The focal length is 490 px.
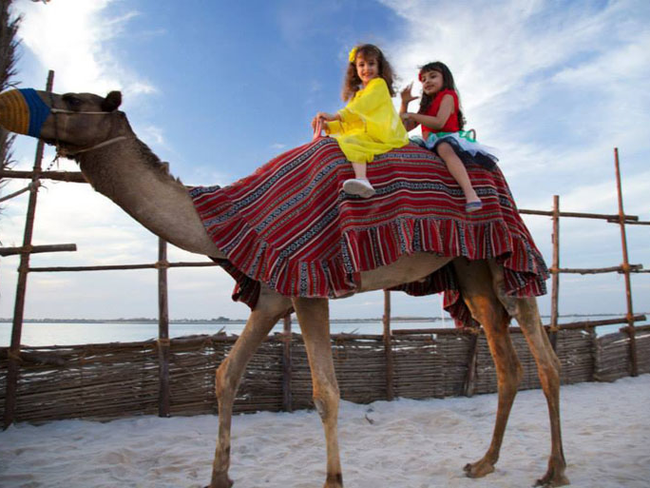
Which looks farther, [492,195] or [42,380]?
[42,380]

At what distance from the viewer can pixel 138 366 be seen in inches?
199

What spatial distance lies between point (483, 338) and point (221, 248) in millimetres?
5071

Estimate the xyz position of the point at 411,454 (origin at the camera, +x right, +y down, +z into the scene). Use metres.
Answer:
(0.64, 1.55, 3.65)

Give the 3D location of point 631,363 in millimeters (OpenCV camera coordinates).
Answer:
(5042, 1969, 8003)

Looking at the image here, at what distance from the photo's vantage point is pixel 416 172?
2.83 metres

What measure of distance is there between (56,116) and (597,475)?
3608 mm

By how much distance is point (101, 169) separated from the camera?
7.95ft

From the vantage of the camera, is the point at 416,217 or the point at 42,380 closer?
the point at 416,217

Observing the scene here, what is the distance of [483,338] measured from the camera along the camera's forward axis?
665cm

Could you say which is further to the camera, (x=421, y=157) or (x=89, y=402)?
(x=89, y=402)

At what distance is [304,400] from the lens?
5.58m

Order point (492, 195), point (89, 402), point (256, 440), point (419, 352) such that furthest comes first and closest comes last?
point (419, 352)
point (89, 402)
point (256, 440)
point (492, 195)

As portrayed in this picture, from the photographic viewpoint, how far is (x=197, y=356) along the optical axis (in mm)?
5284

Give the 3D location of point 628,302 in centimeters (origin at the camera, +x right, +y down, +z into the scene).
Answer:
(498, 95, 797)

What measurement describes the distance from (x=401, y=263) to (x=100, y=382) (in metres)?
3.57

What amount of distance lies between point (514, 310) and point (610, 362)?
5.77m

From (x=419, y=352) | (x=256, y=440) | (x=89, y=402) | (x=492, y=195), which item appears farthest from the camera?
(x=419, y=352)

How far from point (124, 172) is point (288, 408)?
3.75m

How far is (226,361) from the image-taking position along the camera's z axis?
9.58ft

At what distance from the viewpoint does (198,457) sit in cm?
364

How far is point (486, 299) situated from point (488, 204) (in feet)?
2.53

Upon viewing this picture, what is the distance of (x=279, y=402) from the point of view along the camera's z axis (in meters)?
5.52
